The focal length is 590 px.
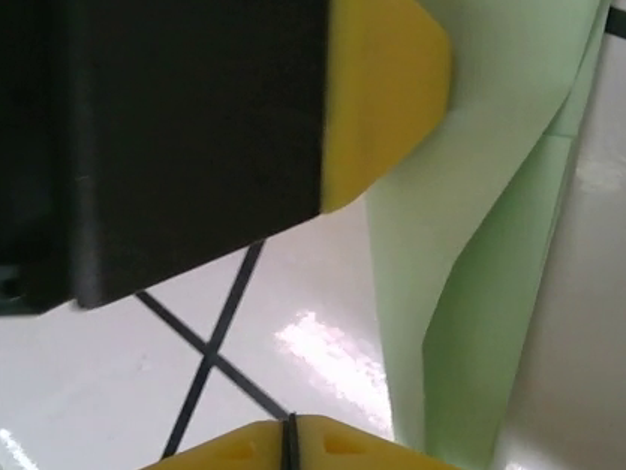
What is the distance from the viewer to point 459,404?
0.115m

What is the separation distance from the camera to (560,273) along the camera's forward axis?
0.342ft

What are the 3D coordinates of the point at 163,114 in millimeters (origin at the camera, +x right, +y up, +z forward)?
(-18, 15, 70)

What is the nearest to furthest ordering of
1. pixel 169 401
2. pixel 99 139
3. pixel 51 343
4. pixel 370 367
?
pixel 99 139, pixel 370 367, pixel 169 401, pixel 51 343

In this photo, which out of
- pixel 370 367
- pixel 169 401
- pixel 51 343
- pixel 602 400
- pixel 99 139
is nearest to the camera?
pixel 99 139

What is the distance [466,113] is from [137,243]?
0.218 ft

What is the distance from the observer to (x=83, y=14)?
0.063 metres

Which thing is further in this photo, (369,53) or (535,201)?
(535,201)

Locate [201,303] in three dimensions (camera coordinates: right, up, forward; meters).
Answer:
(-0.028, -0.017, 0.149)

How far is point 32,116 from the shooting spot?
0.072 m

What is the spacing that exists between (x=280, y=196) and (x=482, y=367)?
0.058 metres

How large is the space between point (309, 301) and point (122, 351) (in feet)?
0.217

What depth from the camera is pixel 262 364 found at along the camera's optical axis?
14.0 centimetres

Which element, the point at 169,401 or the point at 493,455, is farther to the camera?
the point at 169,401

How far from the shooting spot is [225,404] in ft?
0.482

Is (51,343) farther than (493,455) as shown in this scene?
Yes

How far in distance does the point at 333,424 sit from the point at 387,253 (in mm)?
45

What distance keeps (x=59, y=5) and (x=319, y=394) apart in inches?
3.78

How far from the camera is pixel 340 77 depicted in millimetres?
77

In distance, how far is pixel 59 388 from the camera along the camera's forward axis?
0.602ft

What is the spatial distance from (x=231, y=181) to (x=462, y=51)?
0.058 meters

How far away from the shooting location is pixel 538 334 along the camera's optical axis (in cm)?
10.7

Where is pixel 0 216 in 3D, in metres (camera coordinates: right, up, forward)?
(-0.041, 0.002, 0.076)
